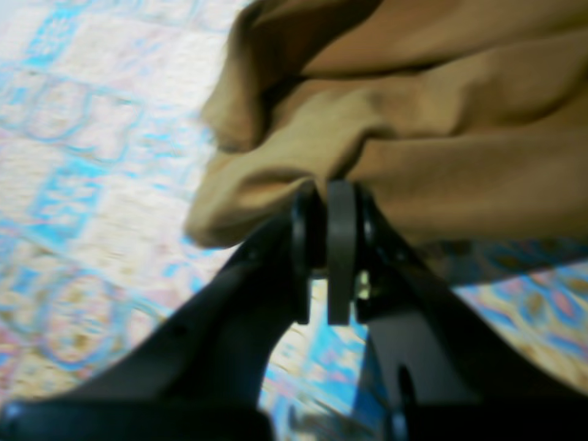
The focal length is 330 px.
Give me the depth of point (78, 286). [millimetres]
around 347 mm
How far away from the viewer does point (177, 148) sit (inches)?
around 14 in
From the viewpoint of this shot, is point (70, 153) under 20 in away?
yes
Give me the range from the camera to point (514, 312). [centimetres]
around 20 cm
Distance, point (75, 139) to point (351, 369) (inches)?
around 15 in
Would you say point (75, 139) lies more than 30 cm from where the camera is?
yes
